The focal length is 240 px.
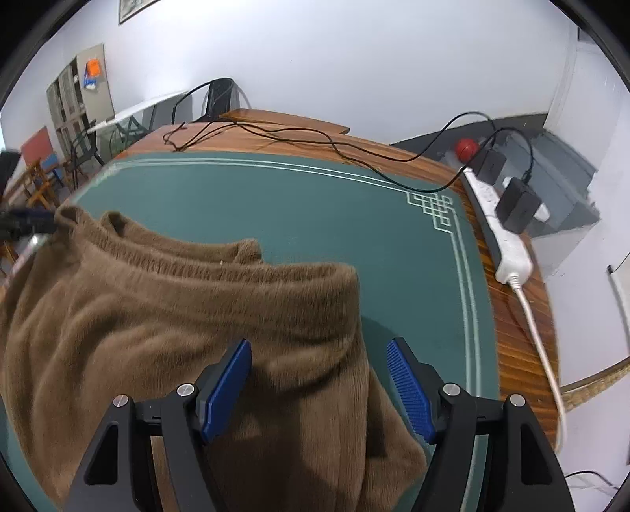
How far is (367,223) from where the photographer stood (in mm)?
276

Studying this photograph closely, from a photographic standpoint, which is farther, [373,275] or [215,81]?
[215,81]

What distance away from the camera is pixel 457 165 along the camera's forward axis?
4.340ft

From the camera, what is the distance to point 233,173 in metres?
0.329

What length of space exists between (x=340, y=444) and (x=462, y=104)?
6.277ft

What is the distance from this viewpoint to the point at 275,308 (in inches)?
5.57

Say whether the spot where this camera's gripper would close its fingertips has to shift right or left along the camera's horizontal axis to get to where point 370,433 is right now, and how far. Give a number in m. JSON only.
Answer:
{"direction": "right", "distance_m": 0.030}

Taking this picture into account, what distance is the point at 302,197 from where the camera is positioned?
0.296m

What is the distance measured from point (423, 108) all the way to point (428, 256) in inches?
65.25

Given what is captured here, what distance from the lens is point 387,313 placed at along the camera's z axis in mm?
207

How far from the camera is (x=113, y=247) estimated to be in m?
0.180

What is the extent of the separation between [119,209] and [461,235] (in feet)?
1.668

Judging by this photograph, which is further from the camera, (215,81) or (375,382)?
(215,81)

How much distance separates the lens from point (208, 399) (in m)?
0.069

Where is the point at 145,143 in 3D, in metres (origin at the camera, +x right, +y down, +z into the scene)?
(-0.471, -0.367, 0.456)

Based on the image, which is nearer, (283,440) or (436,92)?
(283,440)

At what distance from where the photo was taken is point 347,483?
0.096 m

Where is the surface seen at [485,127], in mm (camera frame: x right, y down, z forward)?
(1189, -1087, 1182)

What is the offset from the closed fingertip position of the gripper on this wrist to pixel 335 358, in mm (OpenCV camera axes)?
(9, 11, 9)

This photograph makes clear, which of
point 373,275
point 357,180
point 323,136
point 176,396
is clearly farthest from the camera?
point 323,136

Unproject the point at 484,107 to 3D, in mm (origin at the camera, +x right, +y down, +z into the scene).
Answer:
(1148, -1189, 1069)

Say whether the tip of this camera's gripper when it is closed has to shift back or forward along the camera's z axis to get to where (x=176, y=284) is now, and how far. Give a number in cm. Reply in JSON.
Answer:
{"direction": "forward", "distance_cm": 2.7}

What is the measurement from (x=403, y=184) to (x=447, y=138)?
1.588m

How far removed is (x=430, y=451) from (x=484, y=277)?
0.673 feet

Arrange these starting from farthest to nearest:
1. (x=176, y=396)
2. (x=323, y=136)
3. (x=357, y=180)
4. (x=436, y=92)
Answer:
(x=436, y=92), (x=323, y=136), (x=357, y=180), (x=176, y=396)

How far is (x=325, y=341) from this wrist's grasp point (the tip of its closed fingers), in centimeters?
1.3

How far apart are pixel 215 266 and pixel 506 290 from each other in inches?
12.40
